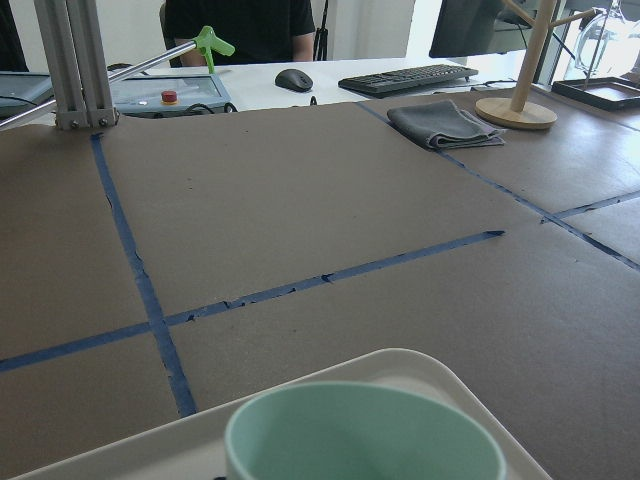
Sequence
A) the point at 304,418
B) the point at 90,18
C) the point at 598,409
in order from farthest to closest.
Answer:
the point at 90,18, the point at 598,409, the point at 304,418

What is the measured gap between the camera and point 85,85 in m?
0.545

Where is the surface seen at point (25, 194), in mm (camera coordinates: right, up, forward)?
(-279, 46, 439)

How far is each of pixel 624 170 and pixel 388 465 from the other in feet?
1.922

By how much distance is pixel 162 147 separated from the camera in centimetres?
55.3

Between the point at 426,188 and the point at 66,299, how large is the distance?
36.5cm

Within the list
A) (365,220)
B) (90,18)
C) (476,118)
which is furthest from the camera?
(476,118)

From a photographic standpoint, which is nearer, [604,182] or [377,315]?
[377,315]

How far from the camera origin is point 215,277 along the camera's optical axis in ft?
1.169

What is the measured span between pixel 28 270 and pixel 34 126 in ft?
1.003

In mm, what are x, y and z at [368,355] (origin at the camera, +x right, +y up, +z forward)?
(29, -69, 284)

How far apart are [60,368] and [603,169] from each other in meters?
0.642

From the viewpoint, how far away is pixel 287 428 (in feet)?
0.617

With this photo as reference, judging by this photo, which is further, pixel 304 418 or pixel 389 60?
pixel 389 60

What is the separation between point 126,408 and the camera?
25.5cm

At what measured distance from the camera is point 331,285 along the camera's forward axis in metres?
0.359

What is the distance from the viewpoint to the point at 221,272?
0.363m

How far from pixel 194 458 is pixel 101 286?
0.162 m

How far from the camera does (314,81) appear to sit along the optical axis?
123.7 cm

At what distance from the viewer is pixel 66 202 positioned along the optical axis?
0.432 m

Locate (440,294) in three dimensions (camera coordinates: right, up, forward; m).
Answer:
(0.093, -0.040, 0.360)

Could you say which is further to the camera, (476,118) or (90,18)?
(476,118)

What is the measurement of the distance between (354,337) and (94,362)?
16.3 centimetres
